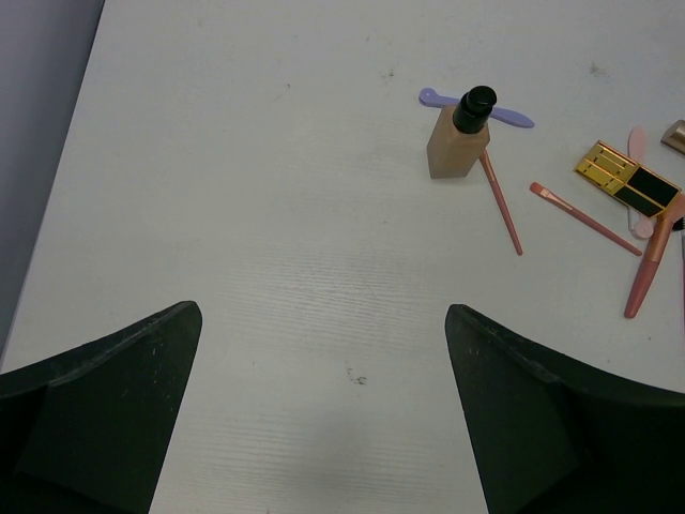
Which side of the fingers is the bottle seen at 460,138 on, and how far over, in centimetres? Right by 9.2 cm.
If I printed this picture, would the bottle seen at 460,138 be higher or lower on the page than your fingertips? Higher.
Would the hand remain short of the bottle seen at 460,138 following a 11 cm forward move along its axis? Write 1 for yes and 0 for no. 1
